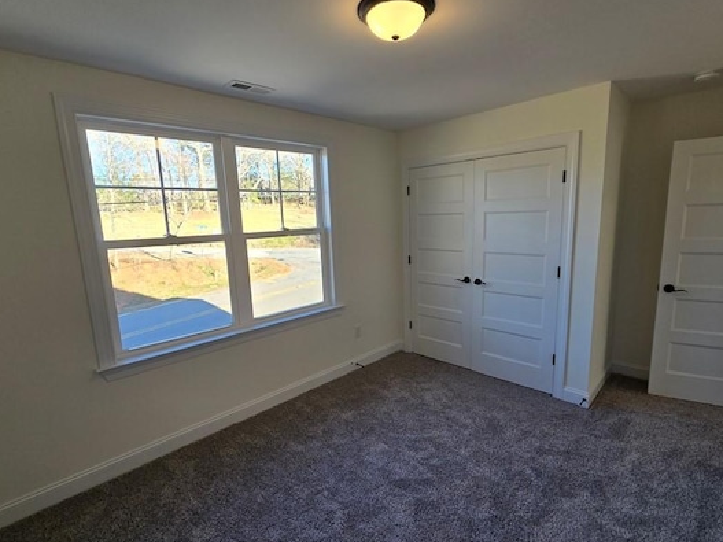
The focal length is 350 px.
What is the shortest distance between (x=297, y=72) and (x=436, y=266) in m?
2.18

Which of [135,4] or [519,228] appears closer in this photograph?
[135,4]

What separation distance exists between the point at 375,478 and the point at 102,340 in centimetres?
178

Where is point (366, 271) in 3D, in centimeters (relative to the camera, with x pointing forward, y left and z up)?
(357, -6, 0)

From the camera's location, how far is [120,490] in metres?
2.03

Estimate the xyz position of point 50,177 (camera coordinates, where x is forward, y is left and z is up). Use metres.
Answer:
(1.86, 1.62, 0.48)

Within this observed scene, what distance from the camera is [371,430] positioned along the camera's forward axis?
253 centimetres

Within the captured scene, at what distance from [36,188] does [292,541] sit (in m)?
2.17

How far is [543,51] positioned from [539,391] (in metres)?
2.48

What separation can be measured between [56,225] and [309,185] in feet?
5.77

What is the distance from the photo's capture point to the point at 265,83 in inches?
89.3

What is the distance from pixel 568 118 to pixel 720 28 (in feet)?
2.99

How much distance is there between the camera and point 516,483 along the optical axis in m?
1.95

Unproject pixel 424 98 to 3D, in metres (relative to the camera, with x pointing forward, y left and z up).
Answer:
(2.62, -0.47, 1.27)

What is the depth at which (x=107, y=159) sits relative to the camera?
6.92 feet

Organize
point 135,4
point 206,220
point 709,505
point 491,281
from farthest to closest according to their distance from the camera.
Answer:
point 491,281 > point 206,220 > point 709,505 > point 135,4

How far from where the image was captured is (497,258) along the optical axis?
3111mm

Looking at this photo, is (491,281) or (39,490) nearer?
(39,490)

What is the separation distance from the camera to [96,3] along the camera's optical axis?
55.0 inches

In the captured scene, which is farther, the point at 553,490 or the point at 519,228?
the point at 519,228

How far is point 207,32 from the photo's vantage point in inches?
64.5

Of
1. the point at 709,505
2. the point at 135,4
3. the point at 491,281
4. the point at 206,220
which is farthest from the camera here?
the point at 491,281

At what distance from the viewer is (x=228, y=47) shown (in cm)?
179
